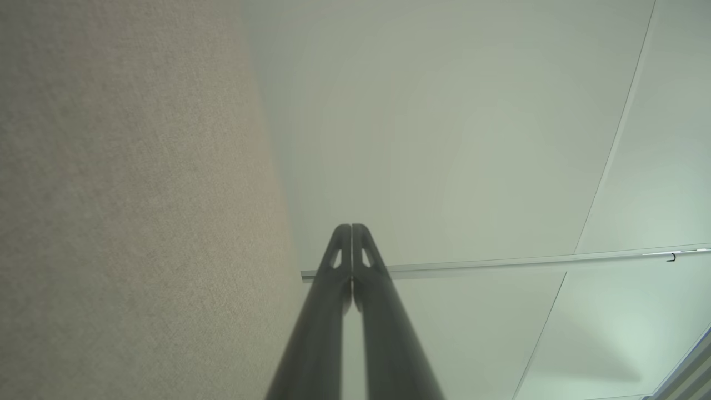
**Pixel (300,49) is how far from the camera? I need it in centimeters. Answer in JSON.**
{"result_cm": 53}

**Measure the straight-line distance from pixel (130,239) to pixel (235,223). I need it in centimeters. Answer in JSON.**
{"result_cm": 12}

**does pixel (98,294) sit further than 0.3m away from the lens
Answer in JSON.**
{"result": false}

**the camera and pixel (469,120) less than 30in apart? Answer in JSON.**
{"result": true}

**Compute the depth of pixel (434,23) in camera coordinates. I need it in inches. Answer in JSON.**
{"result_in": 20}

